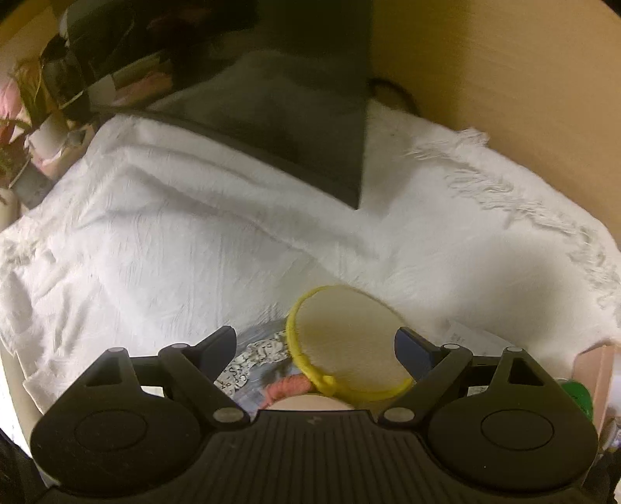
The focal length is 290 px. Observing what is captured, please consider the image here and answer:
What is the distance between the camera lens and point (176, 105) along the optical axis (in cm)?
27.5

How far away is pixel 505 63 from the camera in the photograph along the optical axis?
0.493 ft

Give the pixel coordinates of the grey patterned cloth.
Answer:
(252, 360)

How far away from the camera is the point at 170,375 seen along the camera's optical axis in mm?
70

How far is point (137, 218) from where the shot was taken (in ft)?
0.965

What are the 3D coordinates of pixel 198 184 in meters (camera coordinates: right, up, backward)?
(-0.142, 0.096, -0.330)

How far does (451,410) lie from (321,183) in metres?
0.198

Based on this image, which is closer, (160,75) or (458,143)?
(458,143)

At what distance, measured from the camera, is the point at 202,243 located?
0.887 ft

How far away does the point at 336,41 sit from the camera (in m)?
0.122

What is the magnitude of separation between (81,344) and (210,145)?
12.86 inches

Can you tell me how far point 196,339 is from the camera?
242 millimetres

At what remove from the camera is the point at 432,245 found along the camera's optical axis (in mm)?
251

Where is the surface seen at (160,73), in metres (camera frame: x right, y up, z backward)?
(-0.170, 0.209, -0.238)

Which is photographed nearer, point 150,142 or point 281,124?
point 281,124

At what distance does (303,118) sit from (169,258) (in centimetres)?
19.4

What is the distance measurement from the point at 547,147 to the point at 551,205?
0.053 meters

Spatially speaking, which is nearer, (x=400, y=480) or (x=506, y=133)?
(x=400, y=480)
